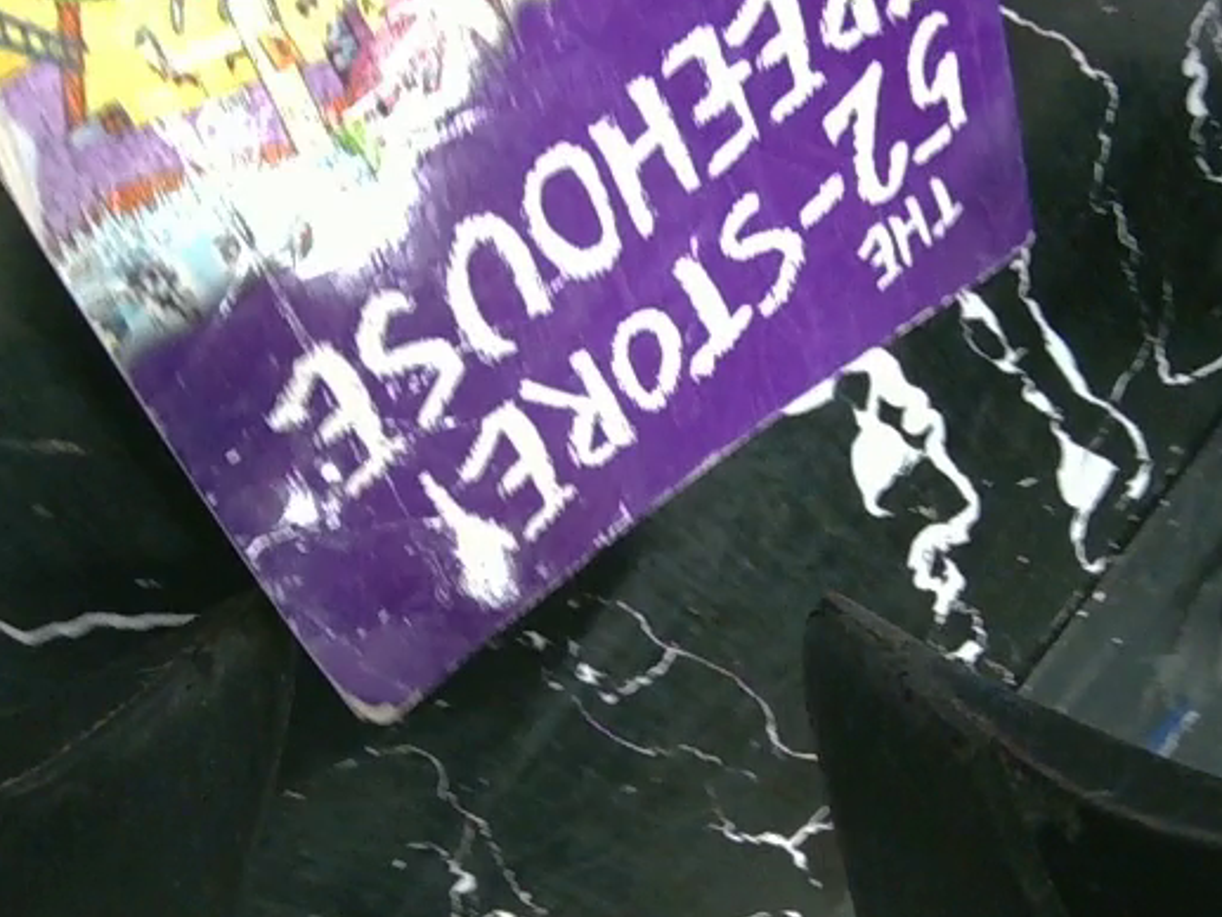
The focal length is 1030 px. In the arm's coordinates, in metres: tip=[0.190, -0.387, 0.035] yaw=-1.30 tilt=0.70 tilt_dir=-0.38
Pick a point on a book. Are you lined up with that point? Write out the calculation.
Book: at (492, 180)
Going straight down, the gripper lands at: (494, 560)
Error right in the picture ≈ -0.010 m
Error up in the picture ≈ 0.061 m
Picture right, in the arm's axes = (cos(yaw), sin(yaw)) = (cos(-1.30), sin(-1.30)) = (0.267, -0.964)
Picture up, in the arm's axes = (-sin(yaw), cos(yaw)) = (0.964, 0.267)
Move = error right × picture right + error up × picture up = -0.010 × (0.267, -0.964) + 0.061 × (0.964, 0.267) = (0.056, 0.026) m
Target = tip + move = (0.190, -0.387) + (0.056, 0.026) = (0.246, -0.361) m
Length of the move = √(0.056² + 0.026²) = 0.062 m
Lined up (within 0.02 m)? 0.062 ≥ 0.02, so no
